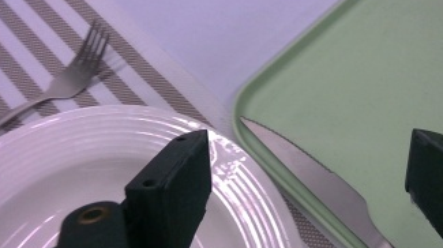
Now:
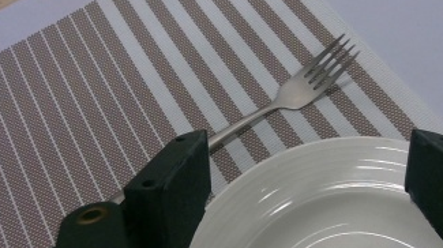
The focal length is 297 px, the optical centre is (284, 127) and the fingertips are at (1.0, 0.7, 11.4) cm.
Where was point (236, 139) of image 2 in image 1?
[3, 133]
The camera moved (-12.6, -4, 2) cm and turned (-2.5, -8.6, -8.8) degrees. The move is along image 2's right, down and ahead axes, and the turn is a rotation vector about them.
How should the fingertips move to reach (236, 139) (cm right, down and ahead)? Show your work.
Same point in image 1: (3, 133)
Lens distortion: small
Corrected for the turn = (3, 133) rotated by (2.5, 8.6, 8.8) degrees = (80, 85)
Shift in x = 80 - 236 = -156 px
Pixels from centre = 80 - 284 = -204 px
Depth = (focal length * move right - pixels from centre * move ahead) / shift = (297 * (-12.6) - (-204) * 2) / (-156) = (-3742.2 - (-408)) / (-156) = -3334.2 / (-156) = 21.4 cm
Right of the camera = (x - centre x) * depth / focal length = (236 - 284) * 21.4 / 297 = -3.5 cm
Down from the camera = (y - centre y) * depth / focal length = (139 - 127) * 21.4 / 297 = 0.9 cm
From the fingertips = (right, down, depth) - fingertips = (-3.5, 0.9, 21.4) - (1.0, 0.7, 11.4) = (-4.5, 0.2, 10.0) cm
Between the fingers? no
